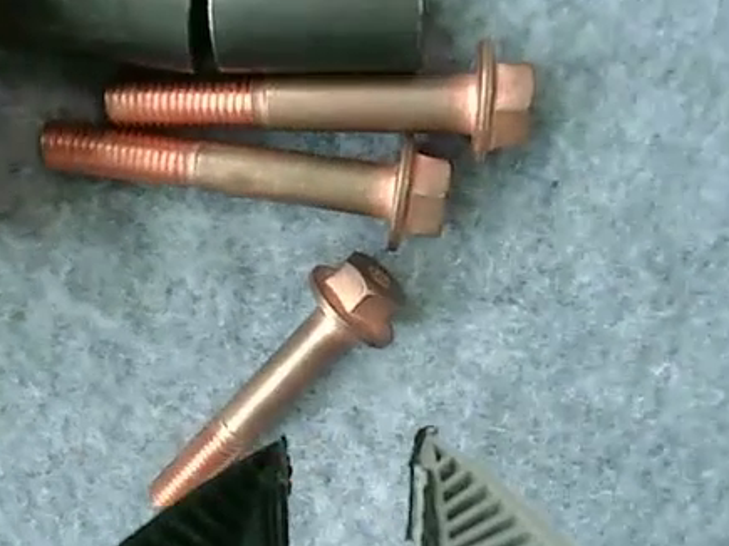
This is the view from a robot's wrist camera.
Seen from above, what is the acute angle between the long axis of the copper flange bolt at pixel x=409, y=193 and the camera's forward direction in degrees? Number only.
88
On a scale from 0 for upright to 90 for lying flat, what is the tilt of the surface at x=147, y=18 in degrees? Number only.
82
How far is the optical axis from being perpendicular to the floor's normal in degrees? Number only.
72
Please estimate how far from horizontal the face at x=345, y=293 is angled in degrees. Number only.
15
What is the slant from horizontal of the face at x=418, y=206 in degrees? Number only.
6
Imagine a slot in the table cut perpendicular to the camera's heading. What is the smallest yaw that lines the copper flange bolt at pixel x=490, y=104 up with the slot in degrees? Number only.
6
